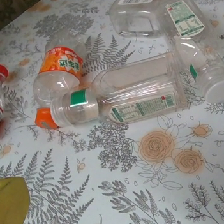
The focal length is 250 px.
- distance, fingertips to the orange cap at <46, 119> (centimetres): 26.0
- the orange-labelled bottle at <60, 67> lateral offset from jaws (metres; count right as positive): -0.120
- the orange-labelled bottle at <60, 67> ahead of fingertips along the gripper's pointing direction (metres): 0.256
